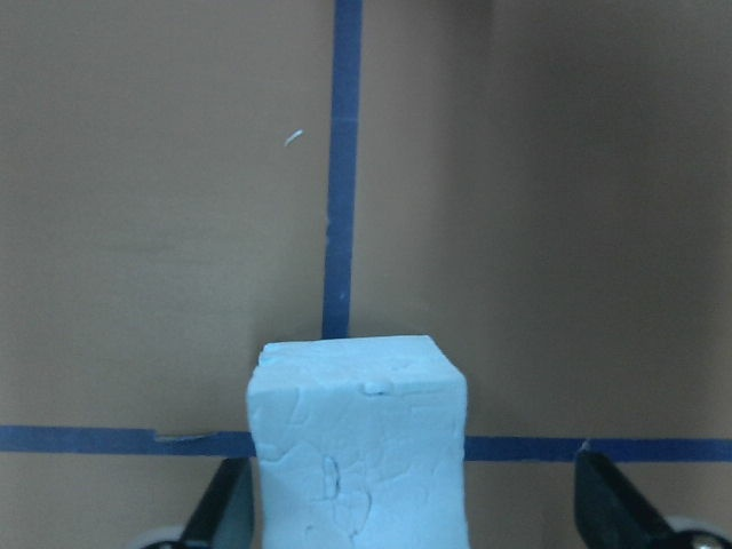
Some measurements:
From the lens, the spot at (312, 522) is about 0.14 metres away.
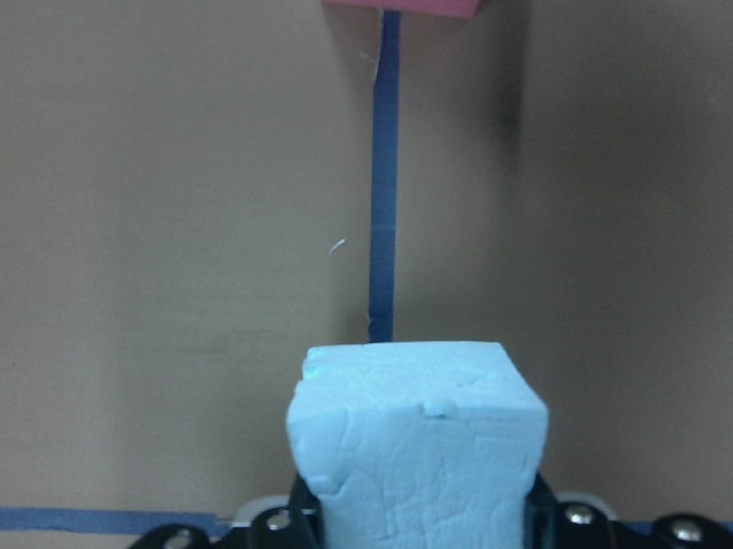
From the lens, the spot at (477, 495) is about 0.12 metres away.
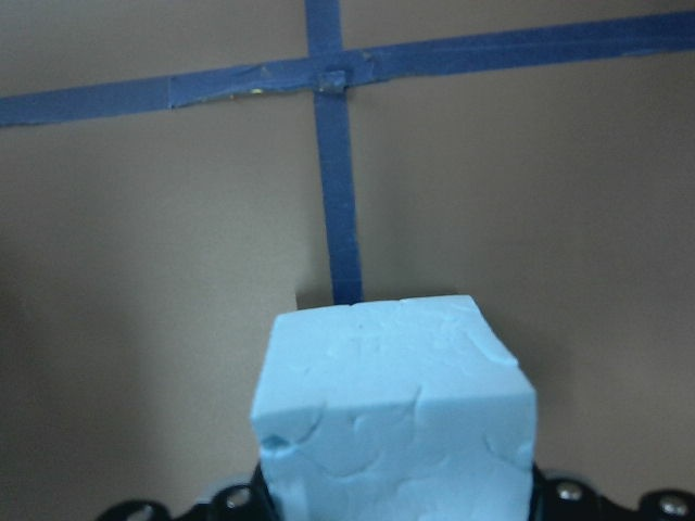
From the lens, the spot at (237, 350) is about 0.18 metres away.
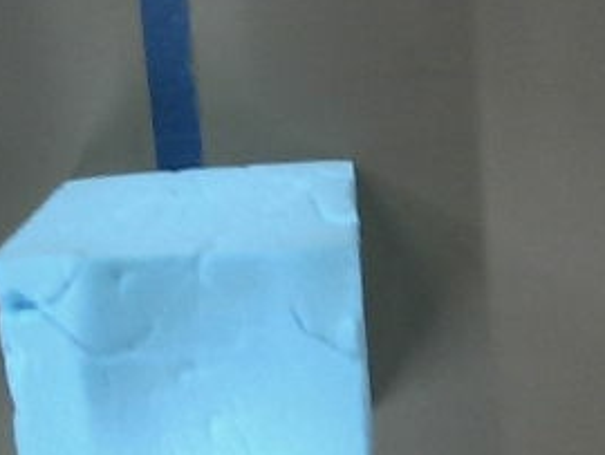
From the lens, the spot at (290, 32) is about 0.21 metres away.
